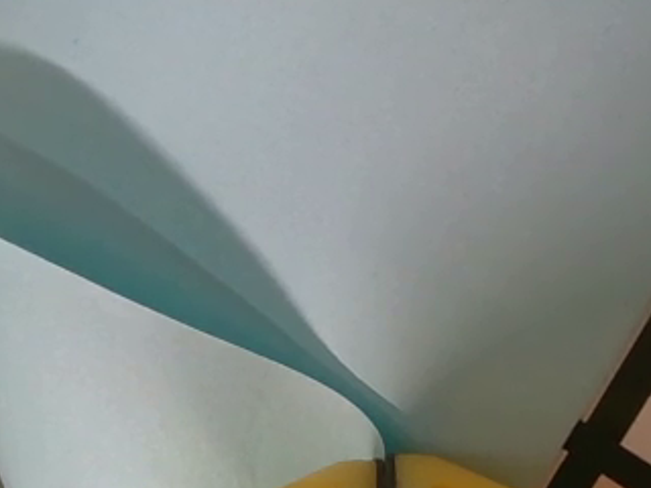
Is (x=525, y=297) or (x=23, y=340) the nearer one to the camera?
(x=525, y=297)

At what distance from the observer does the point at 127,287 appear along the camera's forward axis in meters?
0.109

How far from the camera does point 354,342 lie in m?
0.096

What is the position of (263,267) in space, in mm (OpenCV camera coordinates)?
(-8, 3, 101)

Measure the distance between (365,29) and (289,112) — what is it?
0.014 metres

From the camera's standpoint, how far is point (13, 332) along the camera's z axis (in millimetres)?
112

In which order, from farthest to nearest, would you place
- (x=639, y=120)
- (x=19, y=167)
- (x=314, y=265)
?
(x=19, y=167) → (x=314, y=265) → (x=639, y=120)

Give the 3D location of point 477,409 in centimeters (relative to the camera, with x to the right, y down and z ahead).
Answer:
(1.7, 1.8, 9.0)

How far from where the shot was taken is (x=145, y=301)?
0.107 m

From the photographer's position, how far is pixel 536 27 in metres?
0.079

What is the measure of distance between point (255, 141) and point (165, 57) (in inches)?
0.67

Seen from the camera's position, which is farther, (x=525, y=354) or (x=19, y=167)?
(x=19, y=167)

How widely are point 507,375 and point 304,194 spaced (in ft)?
0.103

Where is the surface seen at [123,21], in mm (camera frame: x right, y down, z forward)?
(-26, -29, 106)

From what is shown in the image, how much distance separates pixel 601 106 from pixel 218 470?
0.207 ft

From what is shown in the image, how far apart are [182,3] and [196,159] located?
0.020 metres

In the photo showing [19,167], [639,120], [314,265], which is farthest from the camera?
[19,167]

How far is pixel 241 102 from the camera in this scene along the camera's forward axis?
0.099m

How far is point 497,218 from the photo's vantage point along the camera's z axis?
0.085 meters

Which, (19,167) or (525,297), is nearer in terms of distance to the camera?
(525,297)

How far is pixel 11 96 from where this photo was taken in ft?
0.389

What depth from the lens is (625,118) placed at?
3.01 inches

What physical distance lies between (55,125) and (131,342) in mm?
34
